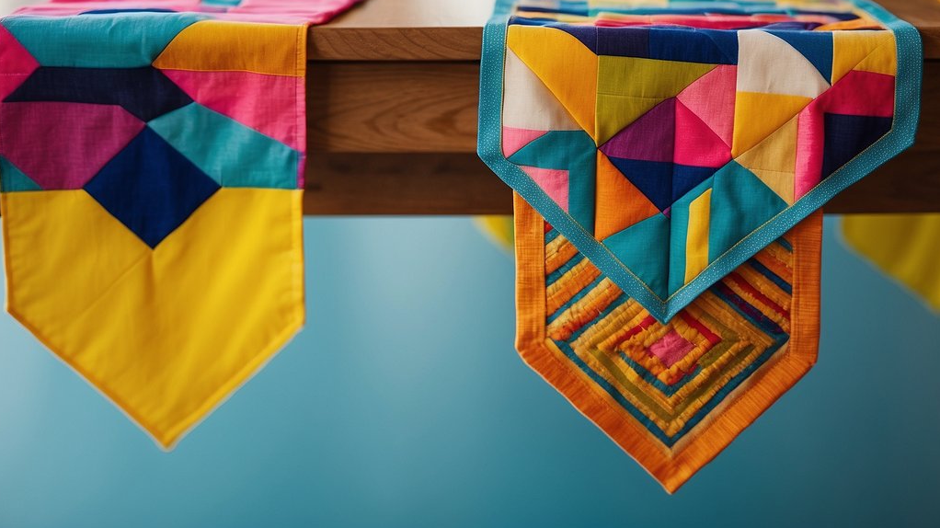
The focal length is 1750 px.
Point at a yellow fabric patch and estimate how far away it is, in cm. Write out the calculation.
Position in the image: (160, 298)
Opposite edges: (8, 292), (301, 303)
Size in the image = √((301 - 8)² + (303 - 292)²) = 293 px
Actual size ≈ 26.5 cm
Distance from the camera = focal length × actual size / size in the image = 1750 × 26.5 / 293 = 158.3 cm
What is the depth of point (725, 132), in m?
1.544
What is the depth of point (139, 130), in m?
1.557
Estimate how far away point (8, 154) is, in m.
1.549
